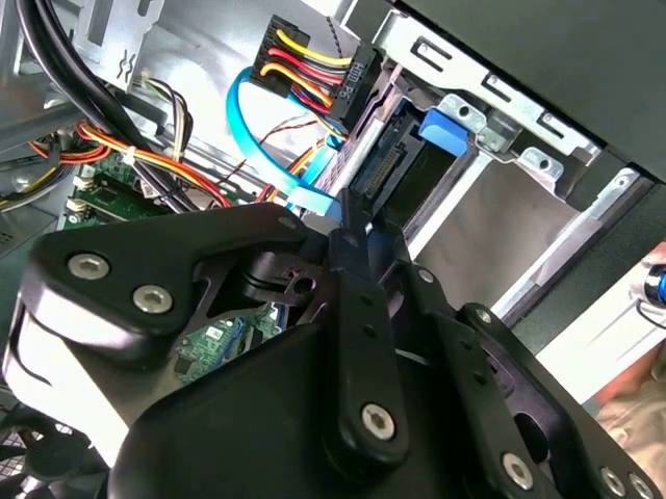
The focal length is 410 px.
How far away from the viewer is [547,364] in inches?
15.74

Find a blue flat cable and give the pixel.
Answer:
(235, 116)

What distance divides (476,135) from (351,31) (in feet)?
0.182

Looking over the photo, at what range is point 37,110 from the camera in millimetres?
220

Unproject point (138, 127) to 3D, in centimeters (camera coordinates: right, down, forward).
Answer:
(-13.6, -8.5, 28.9)

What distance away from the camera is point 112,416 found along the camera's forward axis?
62mm

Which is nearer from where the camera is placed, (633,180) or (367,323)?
(367,323)

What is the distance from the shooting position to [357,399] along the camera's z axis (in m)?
0.067

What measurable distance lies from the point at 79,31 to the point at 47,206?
0.165 m

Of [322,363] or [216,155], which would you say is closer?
[322,363]

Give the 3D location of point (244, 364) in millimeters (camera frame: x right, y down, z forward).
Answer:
(-16, 21, 73)

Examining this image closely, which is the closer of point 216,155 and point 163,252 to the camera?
point 163,252

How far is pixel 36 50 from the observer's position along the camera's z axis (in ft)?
0.522

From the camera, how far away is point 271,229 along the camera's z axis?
10.7 centimetres

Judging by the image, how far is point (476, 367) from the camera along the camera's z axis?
0.286ft

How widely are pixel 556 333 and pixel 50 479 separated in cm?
34.9

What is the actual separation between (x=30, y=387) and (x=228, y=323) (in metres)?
0.284

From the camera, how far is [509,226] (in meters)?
0.213
